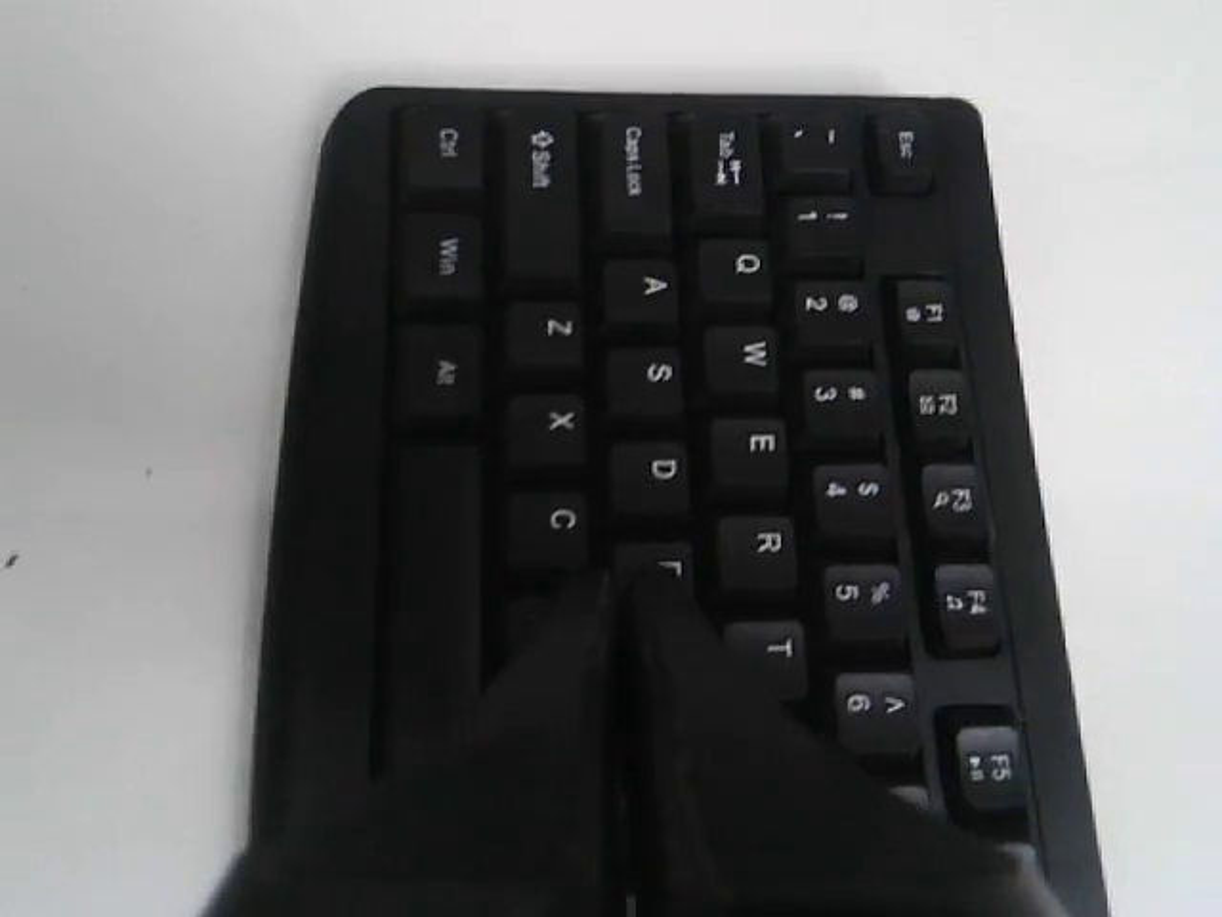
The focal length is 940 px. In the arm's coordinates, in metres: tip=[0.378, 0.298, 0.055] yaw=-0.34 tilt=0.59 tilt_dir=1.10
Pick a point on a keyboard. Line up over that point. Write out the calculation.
Keyboard: at (690, 335)
Where the gripper would land: (582, 668)
Gap right in the picture ≈ 0.019 m
Gap up in the picture ≈ 0.064 m
Picture right, in the arm's axes = (cos(yaw), sin(yaw)) = (cos(-0.34), sin(-0.34)) = (0.943, -0.333)
Picture up, in the arm's axes = (-sin(yaw), cos(yaw)) = (0.333, 0.943)
Move = gap right × picture right + gap up × picture up = 0.019 × (0.943, -0.333) + 0.064 × (0.333, 0.943) = (0.039, 0.054) m
Target = tip + move = (0.378, 0.298) + (0.039, 0.054) = (0.417, 0.352) m
Length of the move = √(0.039² + 0.054²) = 0.067 m
Lined up already (within 0.02 m)? 0.067 ≥ 0.02, so no
